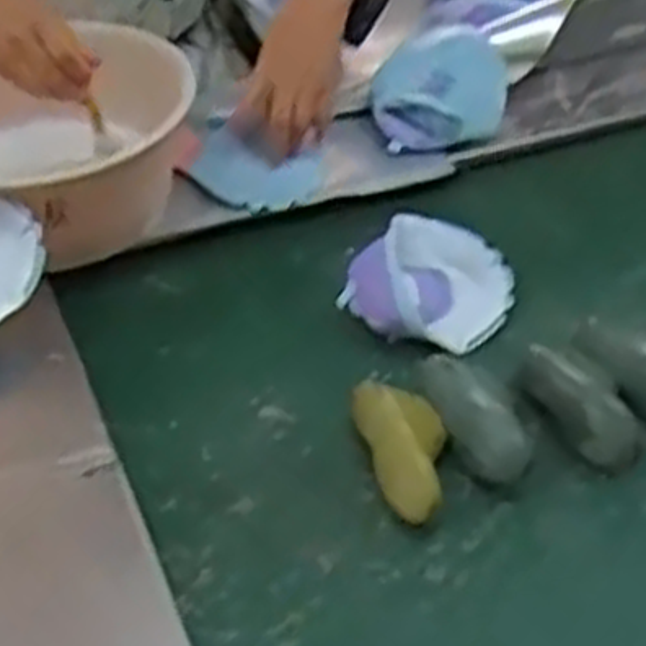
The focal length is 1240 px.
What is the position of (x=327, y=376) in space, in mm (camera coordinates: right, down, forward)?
(3, 46, 1074)

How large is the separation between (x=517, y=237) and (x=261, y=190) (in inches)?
10.05

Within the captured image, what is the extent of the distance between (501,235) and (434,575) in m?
0.43

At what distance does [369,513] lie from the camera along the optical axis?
0.95 m

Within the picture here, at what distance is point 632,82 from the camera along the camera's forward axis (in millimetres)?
1410

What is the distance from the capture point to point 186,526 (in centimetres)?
92.8

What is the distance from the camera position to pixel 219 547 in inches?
35.98

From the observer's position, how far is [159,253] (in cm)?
121.1

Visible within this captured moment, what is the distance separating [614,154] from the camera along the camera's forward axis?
4.295ft

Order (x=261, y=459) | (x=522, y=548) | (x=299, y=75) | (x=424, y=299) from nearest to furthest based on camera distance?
(x=522, y=548)
(x=261, y=459)
(x=424, y=299)
(x=299, y=75)

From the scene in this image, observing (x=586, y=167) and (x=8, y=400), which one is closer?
(x=8, y=400)

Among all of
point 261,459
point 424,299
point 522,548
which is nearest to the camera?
point 522,548

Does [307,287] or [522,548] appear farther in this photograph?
[307,287]

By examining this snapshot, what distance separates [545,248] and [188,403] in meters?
0.39

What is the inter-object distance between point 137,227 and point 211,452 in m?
0.29

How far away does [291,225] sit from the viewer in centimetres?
122.7

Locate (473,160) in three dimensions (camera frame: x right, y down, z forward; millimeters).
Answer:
(154, -165, 1286)

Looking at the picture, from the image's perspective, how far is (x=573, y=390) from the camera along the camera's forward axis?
0.96 m

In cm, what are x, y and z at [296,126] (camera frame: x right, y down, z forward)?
(-2.7, -19.6, 125.8)

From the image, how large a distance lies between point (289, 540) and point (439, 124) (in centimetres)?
52.5

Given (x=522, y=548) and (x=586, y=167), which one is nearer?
(x=522, y=548)

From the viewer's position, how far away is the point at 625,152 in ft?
4.30

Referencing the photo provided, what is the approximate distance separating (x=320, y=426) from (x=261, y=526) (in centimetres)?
12.8
